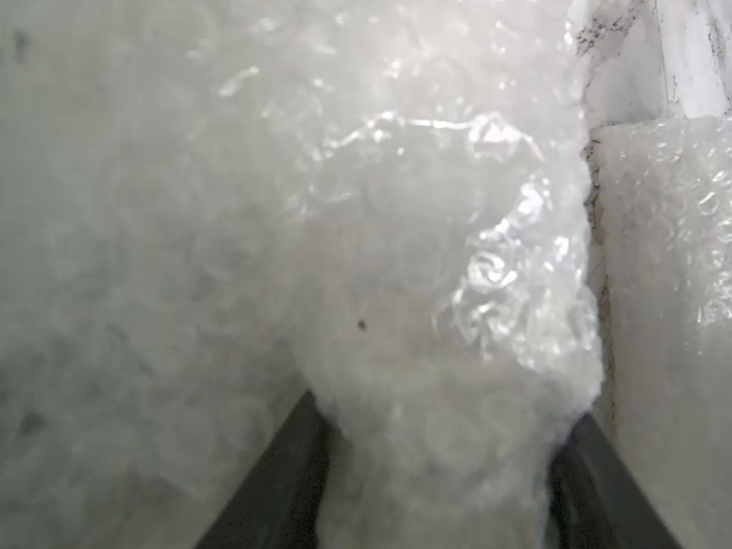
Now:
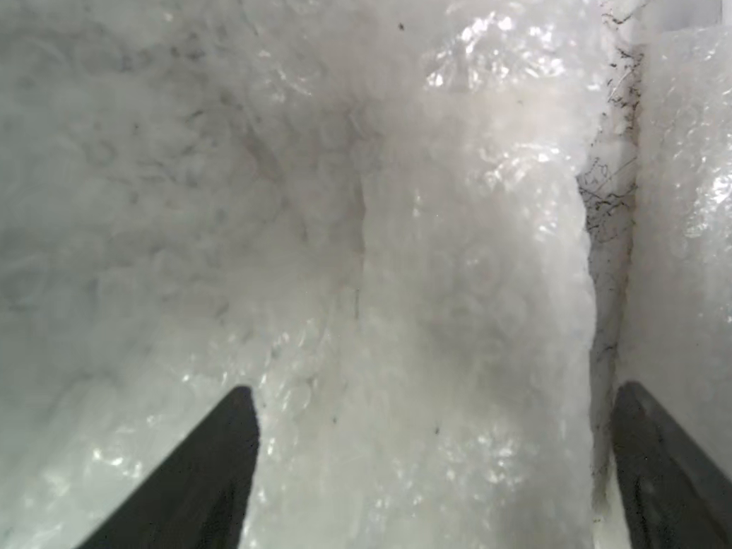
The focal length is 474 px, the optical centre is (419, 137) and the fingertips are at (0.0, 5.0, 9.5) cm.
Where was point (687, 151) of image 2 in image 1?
[668, 272]
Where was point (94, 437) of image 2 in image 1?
out of view
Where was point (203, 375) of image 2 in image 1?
out of view
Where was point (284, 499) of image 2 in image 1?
out of view
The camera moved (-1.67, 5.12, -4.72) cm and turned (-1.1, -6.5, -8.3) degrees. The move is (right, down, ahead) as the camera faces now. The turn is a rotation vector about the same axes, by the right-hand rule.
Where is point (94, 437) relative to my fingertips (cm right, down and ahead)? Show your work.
In image 1: out of view, so can't triangulate
Depth by eye ≈ 10.8 cm
Right of the camera ≈ -7.5 cm
Down from the camera ≈ 6.4 cm
From the fingertips = (right, down, depth) - fingertips = (-7.5, 6.4, 10.8) - (0.0, 5.0, 9.5) = (-7.5, 1.4, 1.3) cm
Would the fingertips close on that exact spot? no
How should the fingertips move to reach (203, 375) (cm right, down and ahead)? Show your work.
In image 1: out of view, so can't triangulate
Depth by eye ≈ 12.2 cm
Right of the camera ≈ -5.6 cm
Down from the camera ≈ 5.7 cm
From the fingertips = (right, down, depth) - fingertips = (-5.6, 5.7, 12.2) - (0.0, 5.0, 9.5) = (-5.6, 0.7, 2.7) cm
Would the fingertips close on that exact spot? no
